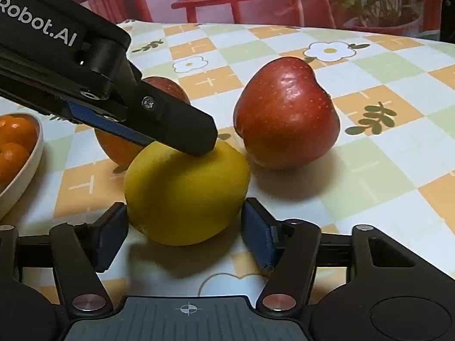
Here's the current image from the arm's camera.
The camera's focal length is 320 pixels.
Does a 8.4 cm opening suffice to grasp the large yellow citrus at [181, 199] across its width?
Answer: yes
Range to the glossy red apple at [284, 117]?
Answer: 16 cm
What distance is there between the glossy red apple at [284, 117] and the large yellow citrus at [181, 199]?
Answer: 7 cm
